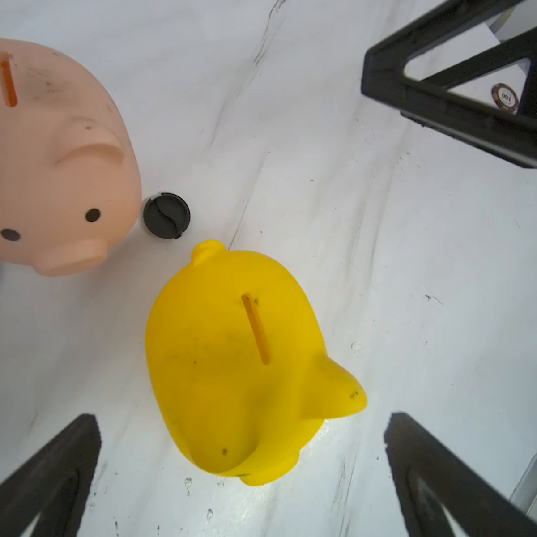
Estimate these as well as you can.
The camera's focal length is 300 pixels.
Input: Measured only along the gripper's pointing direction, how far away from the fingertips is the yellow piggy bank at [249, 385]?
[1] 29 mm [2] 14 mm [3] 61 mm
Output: [1] 29 mm
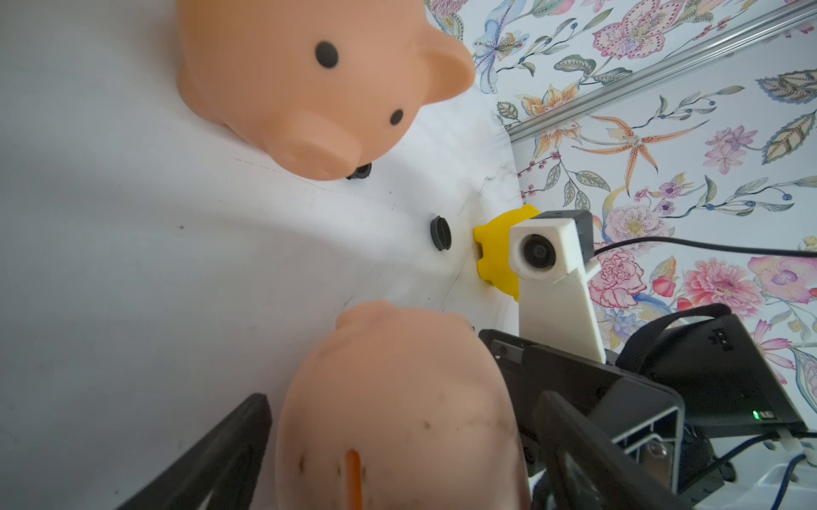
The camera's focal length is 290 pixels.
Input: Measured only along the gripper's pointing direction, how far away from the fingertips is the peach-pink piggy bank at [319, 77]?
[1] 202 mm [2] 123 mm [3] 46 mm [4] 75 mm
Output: [3] 46 mm
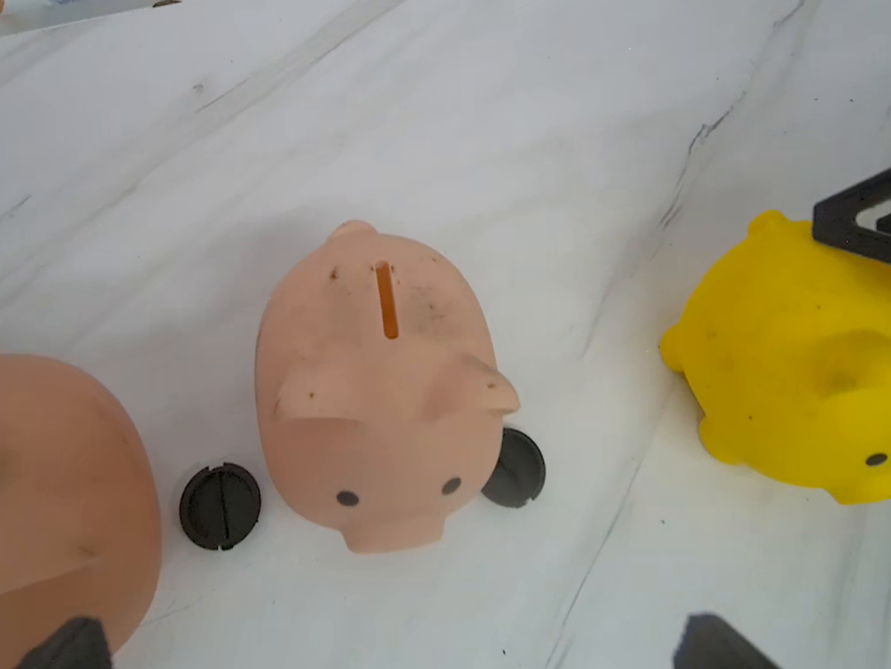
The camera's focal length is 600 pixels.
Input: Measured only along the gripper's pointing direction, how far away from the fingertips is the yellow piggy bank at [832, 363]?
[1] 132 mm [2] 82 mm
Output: [1] 132 mm
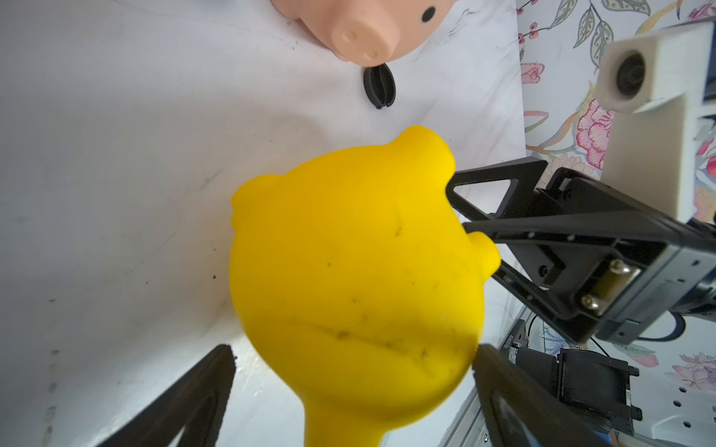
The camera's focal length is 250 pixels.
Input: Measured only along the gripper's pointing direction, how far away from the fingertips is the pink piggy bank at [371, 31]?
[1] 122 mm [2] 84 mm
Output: [2] 84 mm
